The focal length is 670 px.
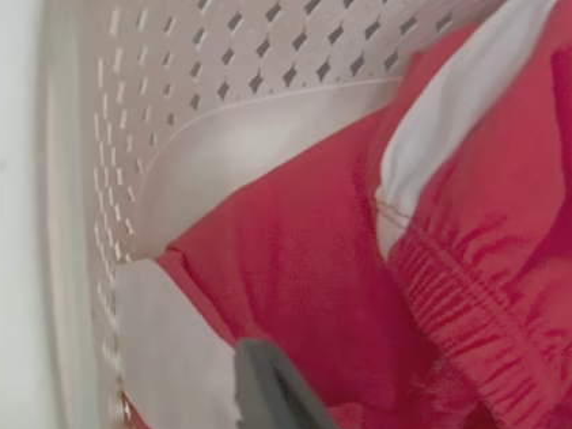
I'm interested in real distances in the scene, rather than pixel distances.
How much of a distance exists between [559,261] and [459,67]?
2.43 inches

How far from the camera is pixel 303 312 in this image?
203 millimetres

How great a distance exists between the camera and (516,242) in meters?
0.181

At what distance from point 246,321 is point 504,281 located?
6.7cm

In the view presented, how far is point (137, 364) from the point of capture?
0.596ft

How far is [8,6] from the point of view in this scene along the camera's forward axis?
3.62 inches

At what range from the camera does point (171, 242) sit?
8.85 inches

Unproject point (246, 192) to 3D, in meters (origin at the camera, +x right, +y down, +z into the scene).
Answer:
(-0.014, -0.008, 0.228)

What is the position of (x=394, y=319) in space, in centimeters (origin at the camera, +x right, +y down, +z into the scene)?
(3.0, 3.0, 19.7)

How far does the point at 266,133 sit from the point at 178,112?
1.43 inches

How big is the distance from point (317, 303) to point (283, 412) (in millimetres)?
113

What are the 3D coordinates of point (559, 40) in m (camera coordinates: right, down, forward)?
(0.068, -0.044, 0.198)

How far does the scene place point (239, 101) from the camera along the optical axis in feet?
0.803

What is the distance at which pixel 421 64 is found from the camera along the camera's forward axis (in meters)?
0.221

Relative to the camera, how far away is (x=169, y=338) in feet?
0.605

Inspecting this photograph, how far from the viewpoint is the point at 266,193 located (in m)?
0.224

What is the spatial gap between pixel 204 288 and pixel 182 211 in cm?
4.3

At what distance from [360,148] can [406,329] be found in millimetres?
60
